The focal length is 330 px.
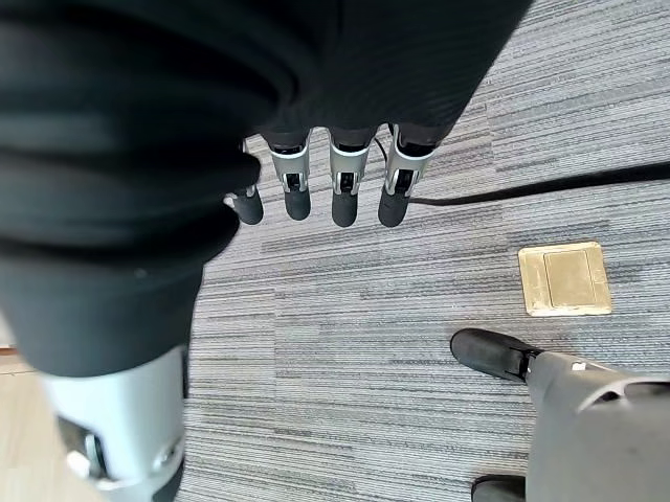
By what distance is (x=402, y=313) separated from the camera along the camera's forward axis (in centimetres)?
57.8

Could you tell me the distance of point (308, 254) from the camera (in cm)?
64.9

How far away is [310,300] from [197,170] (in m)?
0.593

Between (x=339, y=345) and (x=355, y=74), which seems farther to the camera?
(x=339, y=345)

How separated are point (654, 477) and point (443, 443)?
46.4 centimetres

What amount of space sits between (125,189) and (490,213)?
23.10 inches

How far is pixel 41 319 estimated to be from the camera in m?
0.045

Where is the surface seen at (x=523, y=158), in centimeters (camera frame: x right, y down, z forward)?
(32.7, -17.4, 53.1)

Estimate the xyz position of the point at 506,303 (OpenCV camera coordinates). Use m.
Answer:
(0.293, 0.058, 0.521)

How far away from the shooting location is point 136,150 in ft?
0.144

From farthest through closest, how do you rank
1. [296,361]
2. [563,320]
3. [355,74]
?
[296,361]
[563,320]
[355,74]

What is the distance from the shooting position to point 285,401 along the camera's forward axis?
25.05 inches

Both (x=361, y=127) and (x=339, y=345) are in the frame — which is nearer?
(x=361, y=127)

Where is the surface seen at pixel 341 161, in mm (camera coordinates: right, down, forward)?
(9, -44, 139)

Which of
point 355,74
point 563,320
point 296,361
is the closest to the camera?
point 355,74

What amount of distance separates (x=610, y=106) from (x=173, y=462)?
0.696 metres

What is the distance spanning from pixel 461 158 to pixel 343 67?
22.75 inches

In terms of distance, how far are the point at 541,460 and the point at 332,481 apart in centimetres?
48.4

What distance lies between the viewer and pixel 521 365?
0.452 m

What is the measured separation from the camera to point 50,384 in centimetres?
4.8

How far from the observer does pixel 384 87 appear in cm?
6.8

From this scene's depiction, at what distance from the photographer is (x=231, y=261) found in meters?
0.717

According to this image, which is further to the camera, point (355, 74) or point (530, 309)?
point (530, 309)
